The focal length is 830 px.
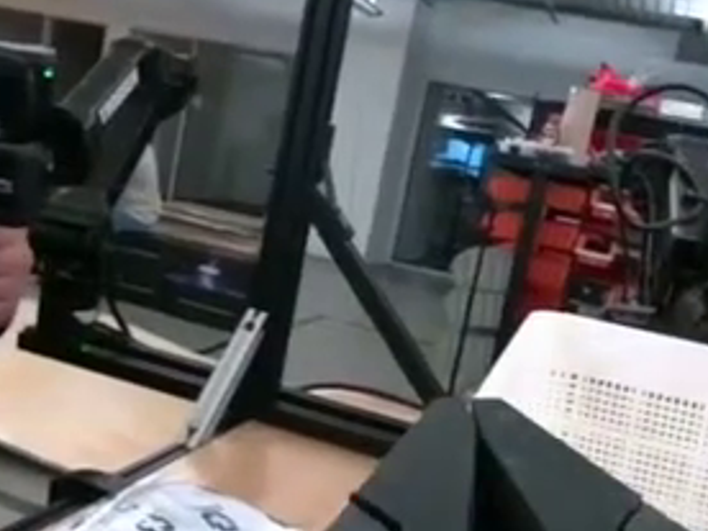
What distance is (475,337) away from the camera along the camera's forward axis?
2546 millimetres

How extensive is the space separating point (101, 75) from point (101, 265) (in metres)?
0.191

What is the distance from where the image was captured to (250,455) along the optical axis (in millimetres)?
717

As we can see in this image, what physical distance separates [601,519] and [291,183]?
711mm

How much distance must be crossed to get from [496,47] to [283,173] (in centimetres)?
409.1

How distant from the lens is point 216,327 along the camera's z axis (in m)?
3.905

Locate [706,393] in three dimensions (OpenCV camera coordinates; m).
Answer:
(0.157, 0.057, 0.361)

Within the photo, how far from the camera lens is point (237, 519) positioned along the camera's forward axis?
50.5 cm

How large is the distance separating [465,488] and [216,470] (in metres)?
0.620

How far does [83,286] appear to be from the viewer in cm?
86.7

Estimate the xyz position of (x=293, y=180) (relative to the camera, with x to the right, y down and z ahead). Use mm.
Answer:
(-55, -77, 768)

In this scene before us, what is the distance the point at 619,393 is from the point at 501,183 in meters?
2.252

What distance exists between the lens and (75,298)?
870 millimetres

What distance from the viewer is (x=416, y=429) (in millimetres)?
91

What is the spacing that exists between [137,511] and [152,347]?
0.459 m

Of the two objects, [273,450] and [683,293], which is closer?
[683,293]

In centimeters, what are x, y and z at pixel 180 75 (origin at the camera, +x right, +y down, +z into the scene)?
(-19.5, -21.4, 95.3)

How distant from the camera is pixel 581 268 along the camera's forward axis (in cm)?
227.1

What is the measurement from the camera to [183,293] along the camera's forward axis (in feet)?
12.842
